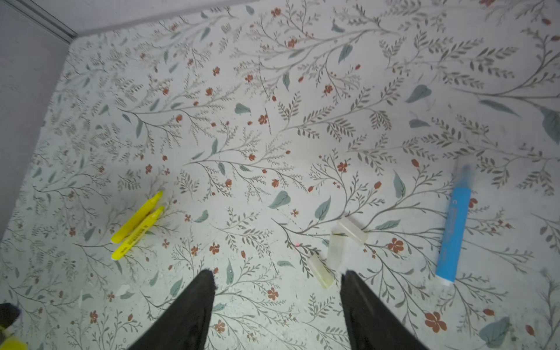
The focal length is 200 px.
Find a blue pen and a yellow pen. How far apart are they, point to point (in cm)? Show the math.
Blue pen: pixel (446, 271), depth ≈ 20.5 cm
Yellow pen: pixel (129, 226), depth ≈ 34.3 cm
Offset in the image plane ≈ 43.8 cm
Depth offset = 34.3 − 20.5 = 13.8 cm
Total distance = √(offset in the image plane² + depth offset²) = √(43.8² + 13.8²) = 45.9 cm
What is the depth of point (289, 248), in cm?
26.8
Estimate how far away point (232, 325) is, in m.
0.270
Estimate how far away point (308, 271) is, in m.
0.256
